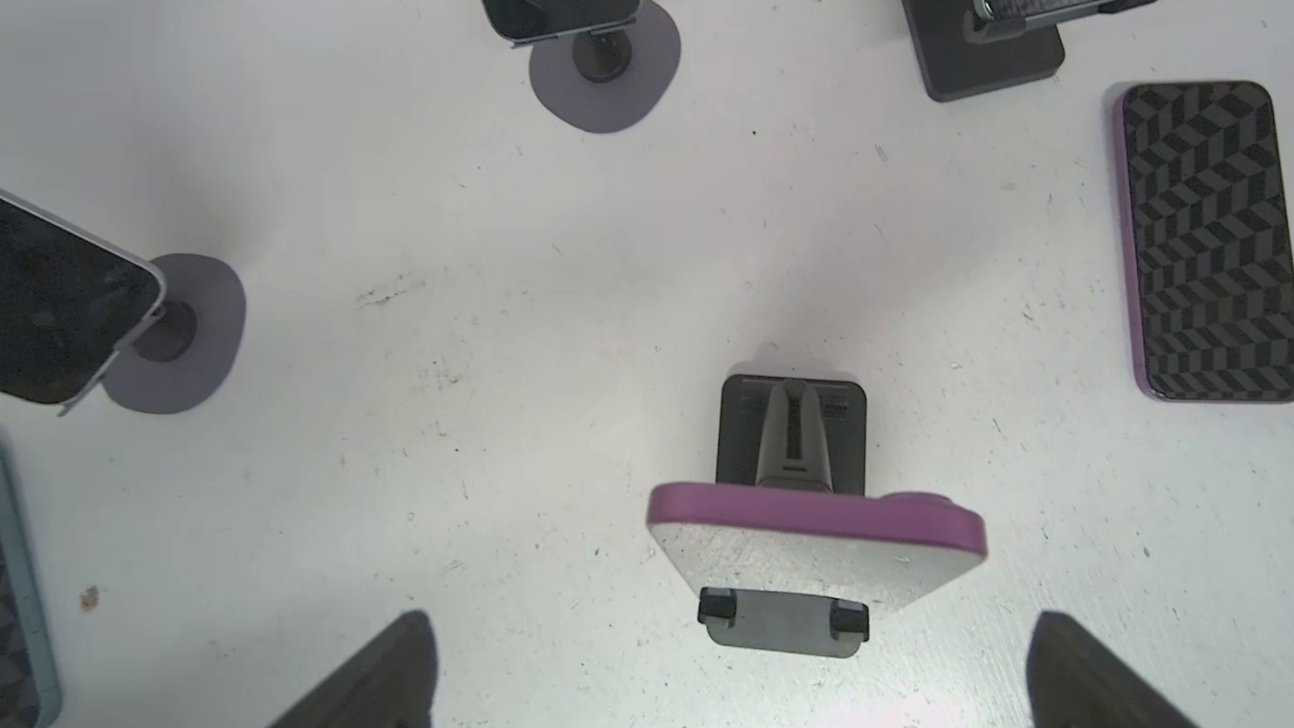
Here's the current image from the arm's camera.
The actual length of the phone near (x=1213, y=311) is close to 5.7 inches.
